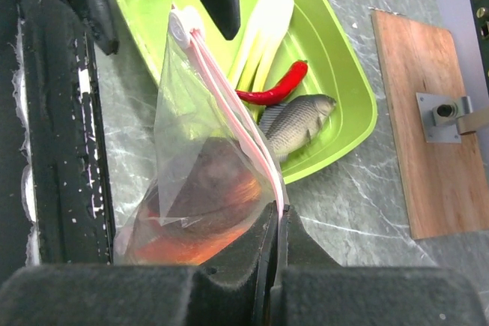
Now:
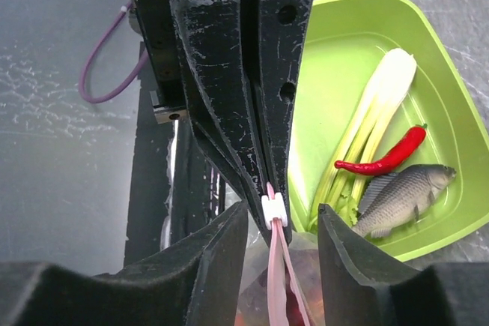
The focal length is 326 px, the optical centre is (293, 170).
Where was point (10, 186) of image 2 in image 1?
out of view
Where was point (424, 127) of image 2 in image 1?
[305, 62]
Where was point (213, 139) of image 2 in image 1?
moved
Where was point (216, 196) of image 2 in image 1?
[93, 138]
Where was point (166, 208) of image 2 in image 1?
[24, 156]
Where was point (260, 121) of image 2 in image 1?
moved
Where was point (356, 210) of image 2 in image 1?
hidden
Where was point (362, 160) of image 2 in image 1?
[254, 89]
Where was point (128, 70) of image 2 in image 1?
out of view
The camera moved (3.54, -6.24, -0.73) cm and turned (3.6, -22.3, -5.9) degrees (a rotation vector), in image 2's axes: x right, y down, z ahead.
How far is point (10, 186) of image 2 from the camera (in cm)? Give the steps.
Match in image 1: out of view, so can't triangulate
Depth by eye ≈ 41.9 cm
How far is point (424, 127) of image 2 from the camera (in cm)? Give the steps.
Match in image 1: (305, 62)
Lens distortion: small
Without the rotation = (305, 62) rotated by (-3.6, 22.3, 5.9) degrees = (451, 84)
Shift in y = 84 - 127 = -43 px
Pixels from centre = 84 - 170 = -86 px
Depth = (focal length × move down - pixels from centre × move ahead) / shift = (326 × (-6.24) - (-86) × (-0.73)) / (-43) = (-2034.24 - 62.78) / (-43) = -2097.02 / (-43) = 48.8 cm
